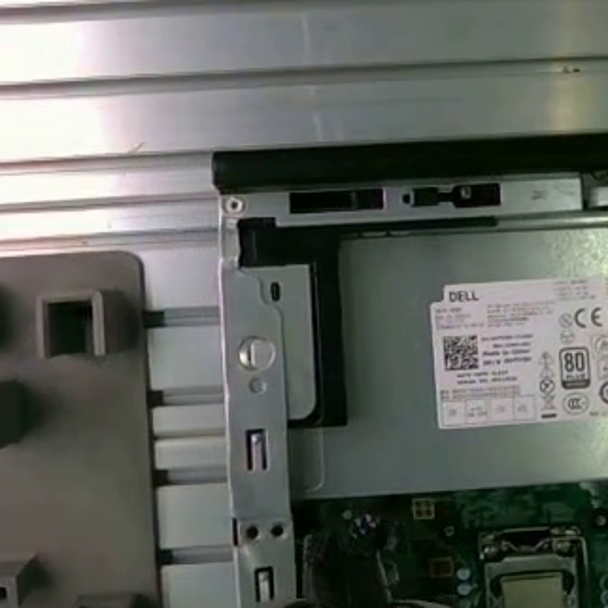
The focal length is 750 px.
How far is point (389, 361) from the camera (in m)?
0.220
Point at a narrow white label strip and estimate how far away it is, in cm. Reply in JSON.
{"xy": [550, 348], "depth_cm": 22.2}
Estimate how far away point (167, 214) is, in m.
0.378
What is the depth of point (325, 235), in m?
0.212
